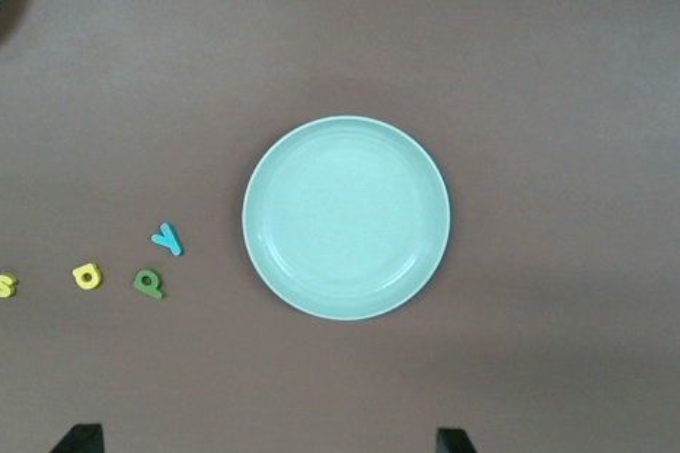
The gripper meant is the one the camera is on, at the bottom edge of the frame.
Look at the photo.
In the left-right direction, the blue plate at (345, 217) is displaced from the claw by 5 cm right.
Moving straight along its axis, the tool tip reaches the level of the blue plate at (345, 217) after 40 cm.
